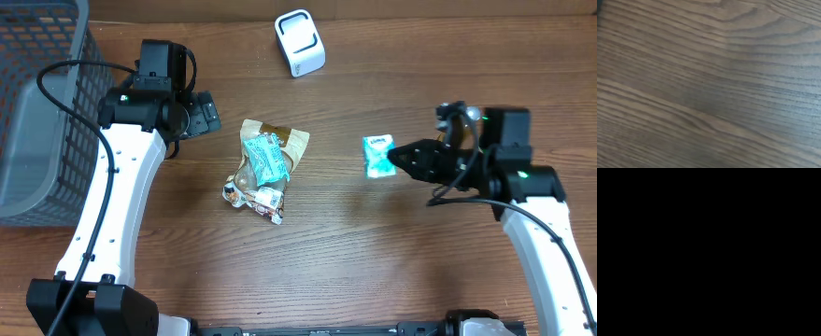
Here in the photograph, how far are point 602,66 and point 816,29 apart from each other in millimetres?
231

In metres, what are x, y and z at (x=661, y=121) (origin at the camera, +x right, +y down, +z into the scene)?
(-0.049, 0.040, 0.303)

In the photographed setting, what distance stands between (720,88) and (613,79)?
0.378 ft

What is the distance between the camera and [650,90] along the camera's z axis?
0.308 metres

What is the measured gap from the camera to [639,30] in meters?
0.316

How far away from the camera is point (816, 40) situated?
0.278m

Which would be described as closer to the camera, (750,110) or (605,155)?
(750,110)

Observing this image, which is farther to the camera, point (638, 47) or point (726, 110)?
point (638, 47)

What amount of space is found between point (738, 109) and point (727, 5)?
0.110m

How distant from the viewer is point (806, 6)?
0.931 ft

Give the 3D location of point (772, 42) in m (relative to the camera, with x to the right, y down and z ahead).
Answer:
(0.067, -0.044, 0.287)

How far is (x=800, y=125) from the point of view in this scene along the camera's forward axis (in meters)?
0.274

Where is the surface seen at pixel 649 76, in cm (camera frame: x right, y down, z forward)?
(-6.2, -0.7, 31.0)

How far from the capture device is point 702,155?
0.291m

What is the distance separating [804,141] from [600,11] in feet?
0.846

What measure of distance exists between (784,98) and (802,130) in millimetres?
39

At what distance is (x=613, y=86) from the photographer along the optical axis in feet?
1.038

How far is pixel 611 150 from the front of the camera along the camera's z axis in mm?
311

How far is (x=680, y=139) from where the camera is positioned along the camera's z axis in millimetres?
297

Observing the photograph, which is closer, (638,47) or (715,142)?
(715,142)

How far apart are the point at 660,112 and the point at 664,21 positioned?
97 mm
